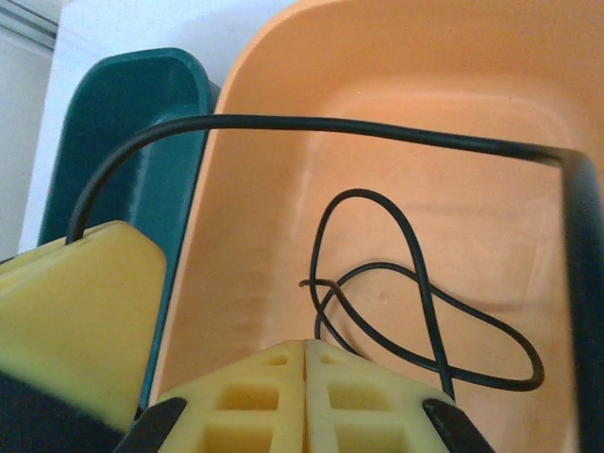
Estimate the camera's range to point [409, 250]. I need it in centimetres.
About 18.0cm.

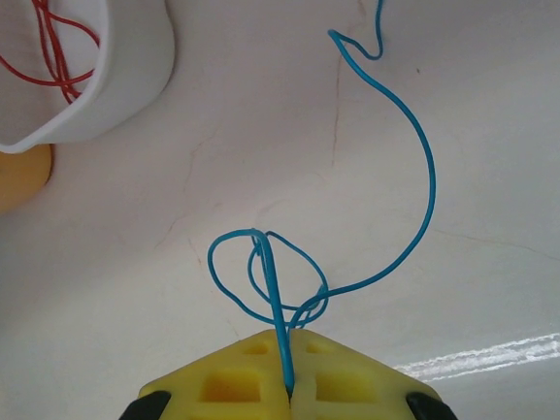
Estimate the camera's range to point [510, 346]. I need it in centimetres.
About 18.2cm.

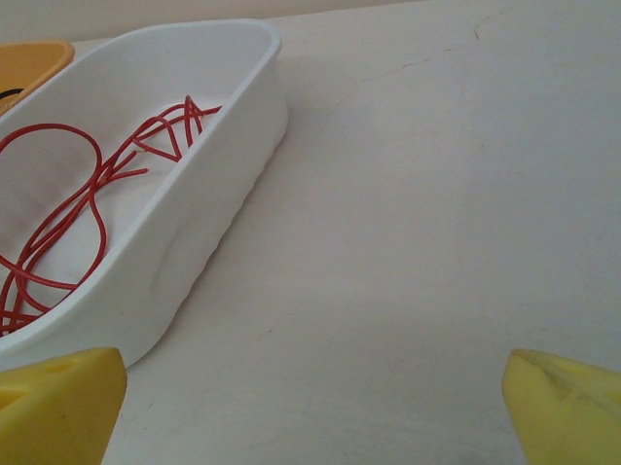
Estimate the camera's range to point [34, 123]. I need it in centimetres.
About 24.9cm.

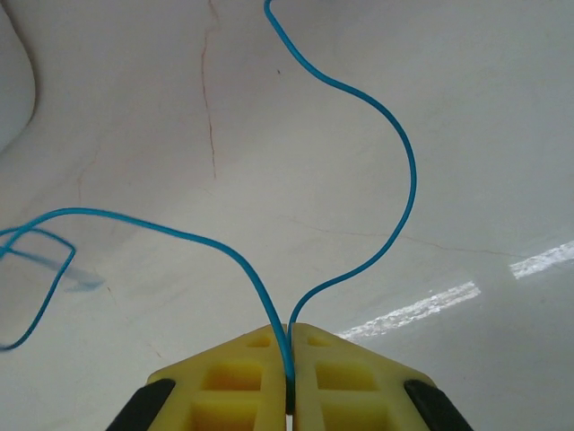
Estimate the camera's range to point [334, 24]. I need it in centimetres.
About 15.4cm.

